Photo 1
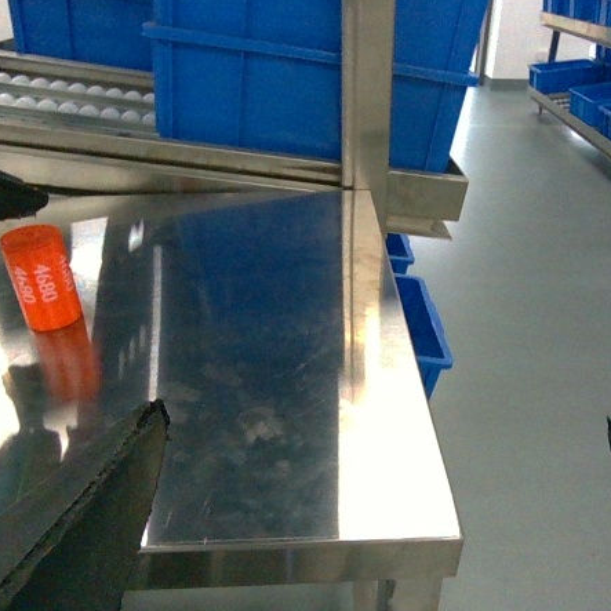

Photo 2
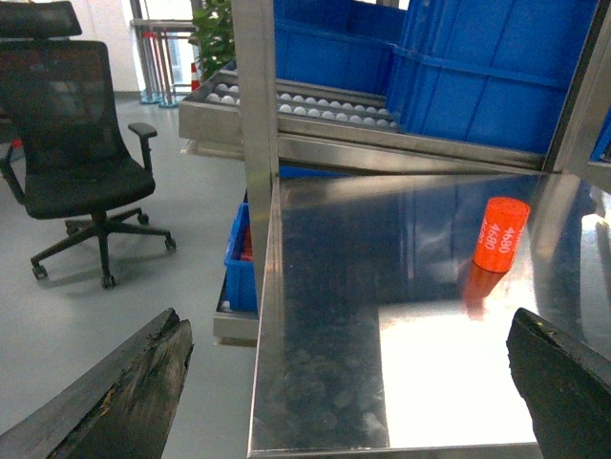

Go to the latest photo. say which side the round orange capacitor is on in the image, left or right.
Right
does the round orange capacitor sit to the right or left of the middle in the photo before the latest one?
Left
